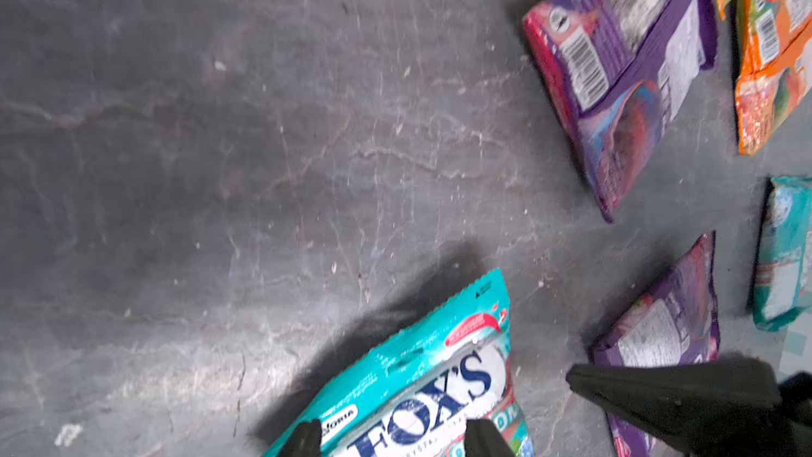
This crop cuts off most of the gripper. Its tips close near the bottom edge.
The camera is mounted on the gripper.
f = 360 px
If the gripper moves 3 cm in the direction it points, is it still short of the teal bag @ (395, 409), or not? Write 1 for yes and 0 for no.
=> 1
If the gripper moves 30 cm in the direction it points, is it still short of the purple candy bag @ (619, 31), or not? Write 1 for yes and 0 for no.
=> 0
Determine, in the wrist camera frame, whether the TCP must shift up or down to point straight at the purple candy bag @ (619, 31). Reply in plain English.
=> Up, in its own frame.
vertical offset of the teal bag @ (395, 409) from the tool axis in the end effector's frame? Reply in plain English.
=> It's 5.1 cm down in the gripper's frame.
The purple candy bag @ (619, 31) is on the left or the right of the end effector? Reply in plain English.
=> The answer is right.
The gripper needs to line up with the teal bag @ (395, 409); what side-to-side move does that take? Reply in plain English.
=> About 0.4 cm right.
